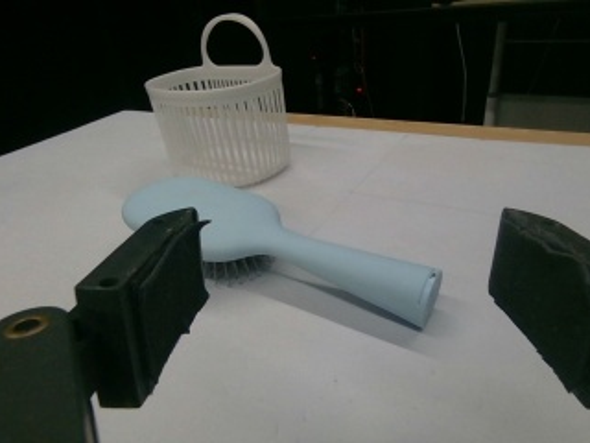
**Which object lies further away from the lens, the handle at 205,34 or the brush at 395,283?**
the handle

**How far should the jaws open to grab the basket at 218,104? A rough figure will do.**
12 cm

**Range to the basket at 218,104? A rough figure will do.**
32 cm

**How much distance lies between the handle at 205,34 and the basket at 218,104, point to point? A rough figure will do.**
13 cm

